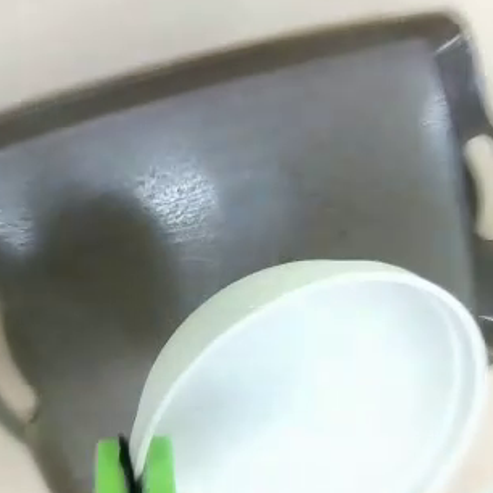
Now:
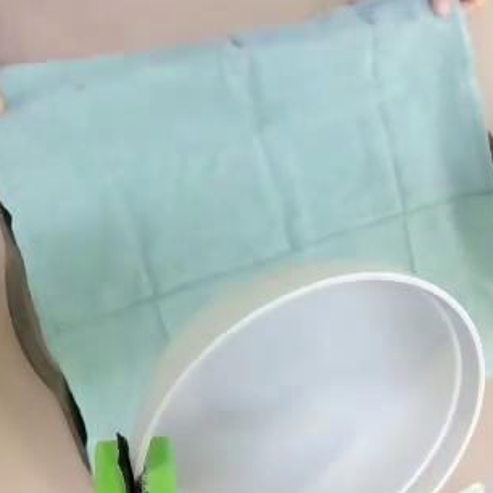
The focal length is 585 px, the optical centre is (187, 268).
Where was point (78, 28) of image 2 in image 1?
[37, 19]
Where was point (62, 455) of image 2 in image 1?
out of view
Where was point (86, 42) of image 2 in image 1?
[47, 36]
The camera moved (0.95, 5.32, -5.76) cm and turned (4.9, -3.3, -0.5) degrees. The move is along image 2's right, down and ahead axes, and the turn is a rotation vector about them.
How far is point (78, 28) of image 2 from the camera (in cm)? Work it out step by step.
Same point in image 1: (37, 19)
Lens distortion: too large to triangulate
Estimated depth ≈ 40.9 cm
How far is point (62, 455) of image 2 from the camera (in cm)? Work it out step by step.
Same point in image 1: out of view, so can't triangulate
Estimated depth ≈ 44.0 cm
